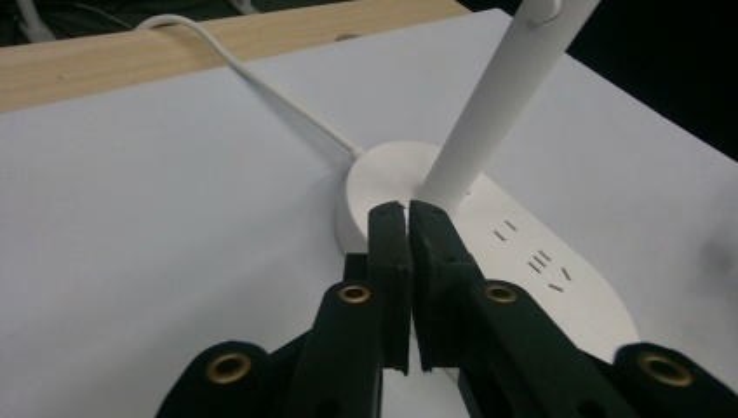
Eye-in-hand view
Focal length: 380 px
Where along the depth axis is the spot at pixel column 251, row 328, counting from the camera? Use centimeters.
Estimated at 17 centimeters.
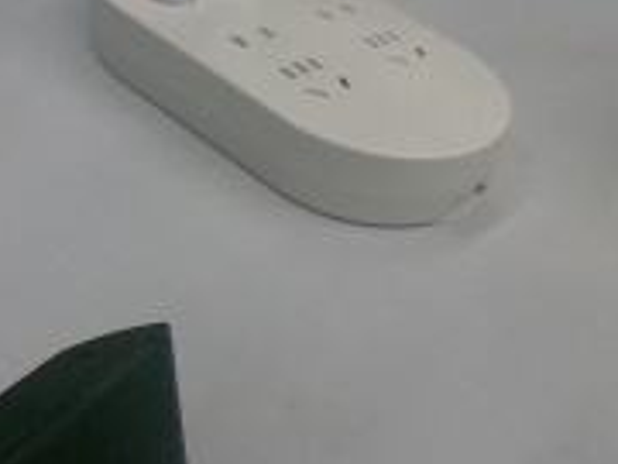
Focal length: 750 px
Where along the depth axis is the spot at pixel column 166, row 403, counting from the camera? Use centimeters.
Estimated at 8 centimeters.
